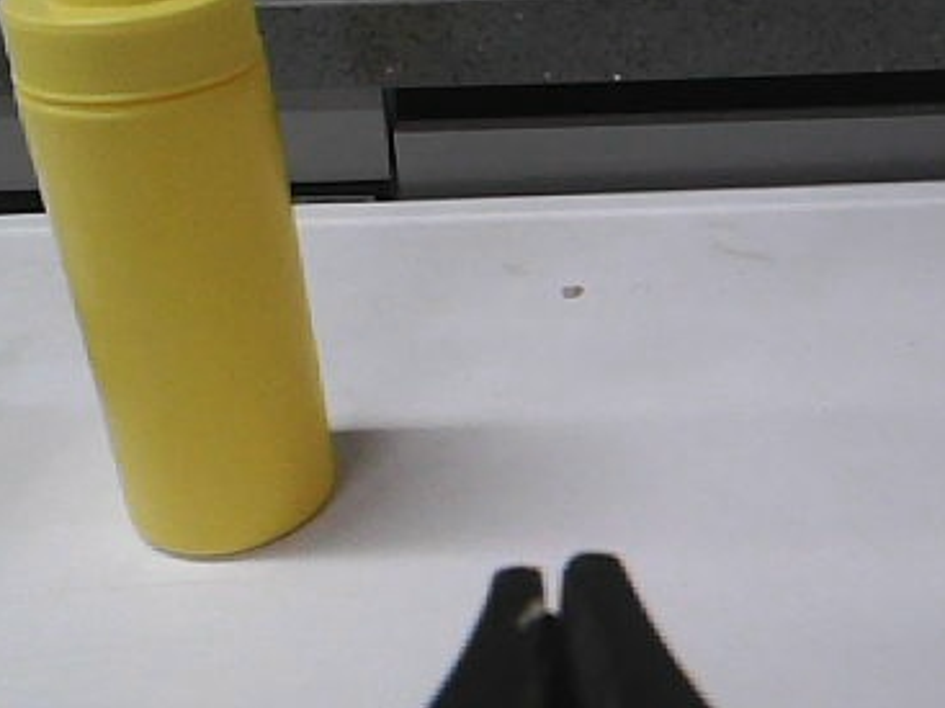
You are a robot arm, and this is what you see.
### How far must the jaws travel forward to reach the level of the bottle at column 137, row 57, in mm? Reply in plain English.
The forward offset of the bottle at column 137, row 57 from the gripper's fingertips along the approach axis is 203 millimetres.

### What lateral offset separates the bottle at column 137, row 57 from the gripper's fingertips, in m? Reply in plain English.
To be in line with the bottle at column 137, row 57, the fingertips should slide 0.103 metres left.

